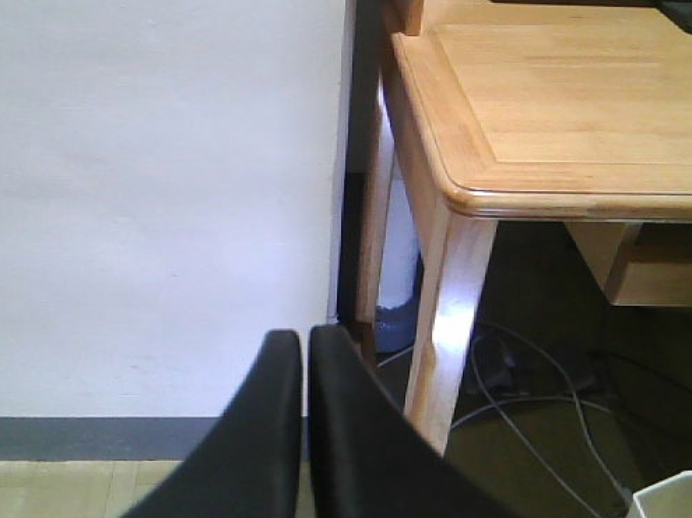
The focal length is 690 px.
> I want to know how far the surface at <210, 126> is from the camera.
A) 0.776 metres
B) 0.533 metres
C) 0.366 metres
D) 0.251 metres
A) 0.776 metres
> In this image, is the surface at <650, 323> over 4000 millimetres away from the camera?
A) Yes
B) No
B) No
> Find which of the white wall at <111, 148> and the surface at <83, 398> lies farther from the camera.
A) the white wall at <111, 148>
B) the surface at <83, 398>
B) the surface at <83, 398>
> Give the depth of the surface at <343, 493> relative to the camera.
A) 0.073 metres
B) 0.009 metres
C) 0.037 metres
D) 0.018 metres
A) 0.073 metres
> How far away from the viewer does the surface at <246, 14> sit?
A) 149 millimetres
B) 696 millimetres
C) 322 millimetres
B) 696 millimetres
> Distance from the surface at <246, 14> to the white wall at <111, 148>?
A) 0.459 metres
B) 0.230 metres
B) 0.230 metres
